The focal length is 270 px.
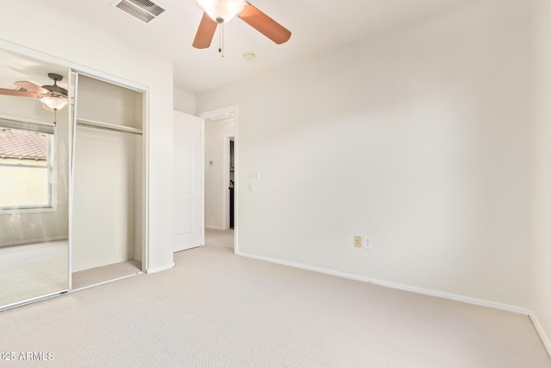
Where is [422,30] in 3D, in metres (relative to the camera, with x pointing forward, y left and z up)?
(2.52, -1.39, 1.45)

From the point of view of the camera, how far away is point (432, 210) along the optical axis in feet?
8.08

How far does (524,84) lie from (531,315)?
70.6 inches

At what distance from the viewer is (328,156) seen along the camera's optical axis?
3085 millimetres

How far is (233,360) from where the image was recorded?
154cm

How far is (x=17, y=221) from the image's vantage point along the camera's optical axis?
7.59ft

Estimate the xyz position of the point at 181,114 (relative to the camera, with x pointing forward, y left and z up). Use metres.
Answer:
(4.19, 1.47, 1.09)

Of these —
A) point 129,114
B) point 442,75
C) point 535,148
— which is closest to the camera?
point 535,148

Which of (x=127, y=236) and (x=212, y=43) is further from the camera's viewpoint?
(x=127, y=236)

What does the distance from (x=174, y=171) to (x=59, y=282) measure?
78.5 inches

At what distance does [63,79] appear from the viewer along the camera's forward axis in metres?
2.48

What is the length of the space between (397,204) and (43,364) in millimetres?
2869

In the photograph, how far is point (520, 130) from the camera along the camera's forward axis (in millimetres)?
2122

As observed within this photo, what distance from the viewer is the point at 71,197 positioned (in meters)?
2.56

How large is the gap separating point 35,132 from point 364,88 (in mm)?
3185

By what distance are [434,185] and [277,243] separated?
1.94m

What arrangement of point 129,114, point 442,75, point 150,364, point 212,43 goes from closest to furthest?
point 150,364 < point 442,75 < point 212,43 < point 129,114

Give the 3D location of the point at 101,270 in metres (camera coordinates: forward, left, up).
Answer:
(3.13, 2.03, -1.01)

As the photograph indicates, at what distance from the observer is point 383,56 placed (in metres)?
2.72

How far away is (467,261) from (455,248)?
134 mm

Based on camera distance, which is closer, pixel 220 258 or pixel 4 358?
pixel 4 358

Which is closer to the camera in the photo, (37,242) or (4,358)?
(4,358)

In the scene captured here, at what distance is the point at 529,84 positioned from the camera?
6.87 ft
